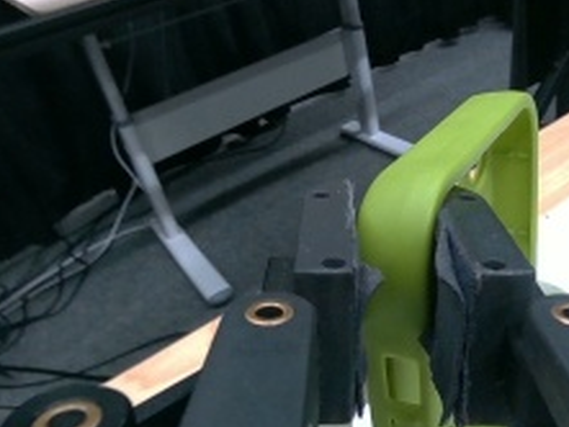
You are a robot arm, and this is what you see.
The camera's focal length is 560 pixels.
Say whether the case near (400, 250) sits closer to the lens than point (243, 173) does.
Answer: yes
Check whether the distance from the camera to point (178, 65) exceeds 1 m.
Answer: yes
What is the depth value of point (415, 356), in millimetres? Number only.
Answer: 101
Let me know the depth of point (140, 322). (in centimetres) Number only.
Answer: 145.5
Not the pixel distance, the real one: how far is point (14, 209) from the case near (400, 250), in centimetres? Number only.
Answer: 196.4
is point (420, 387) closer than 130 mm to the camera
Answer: yes
